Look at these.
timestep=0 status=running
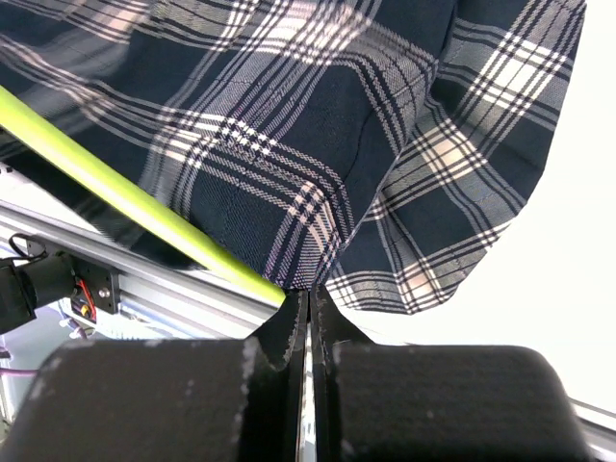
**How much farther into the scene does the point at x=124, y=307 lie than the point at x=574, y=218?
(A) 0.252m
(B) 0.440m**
A

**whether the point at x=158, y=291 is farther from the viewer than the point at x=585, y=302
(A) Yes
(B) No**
A

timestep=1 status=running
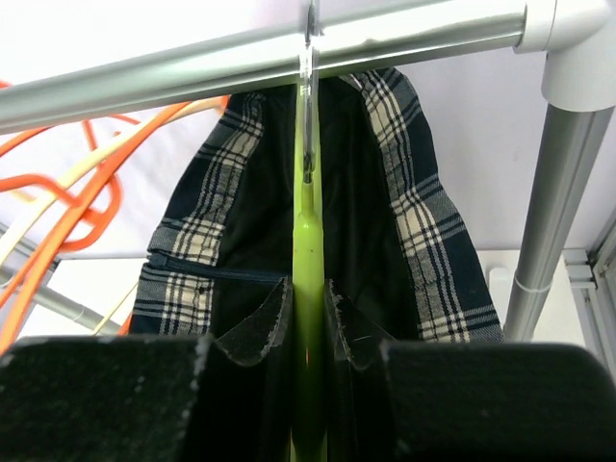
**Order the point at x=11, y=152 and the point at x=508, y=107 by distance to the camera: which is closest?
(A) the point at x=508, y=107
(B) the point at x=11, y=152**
A

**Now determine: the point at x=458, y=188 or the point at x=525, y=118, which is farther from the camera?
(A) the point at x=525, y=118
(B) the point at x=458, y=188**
B

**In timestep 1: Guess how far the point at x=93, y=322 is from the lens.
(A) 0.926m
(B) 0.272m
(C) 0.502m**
C

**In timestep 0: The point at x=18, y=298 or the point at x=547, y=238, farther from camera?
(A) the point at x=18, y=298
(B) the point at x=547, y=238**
A

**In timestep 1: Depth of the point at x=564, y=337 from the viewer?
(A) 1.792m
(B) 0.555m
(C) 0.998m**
B

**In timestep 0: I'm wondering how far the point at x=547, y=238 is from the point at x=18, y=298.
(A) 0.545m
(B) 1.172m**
A

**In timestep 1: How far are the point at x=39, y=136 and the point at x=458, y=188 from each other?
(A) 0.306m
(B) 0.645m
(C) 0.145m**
B

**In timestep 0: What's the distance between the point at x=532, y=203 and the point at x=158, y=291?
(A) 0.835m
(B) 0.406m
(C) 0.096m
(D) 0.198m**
B

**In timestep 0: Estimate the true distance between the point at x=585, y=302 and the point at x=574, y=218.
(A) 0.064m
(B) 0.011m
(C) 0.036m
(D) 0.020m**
A

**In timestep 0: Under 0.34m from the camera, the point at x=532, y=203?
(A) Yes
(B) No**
A

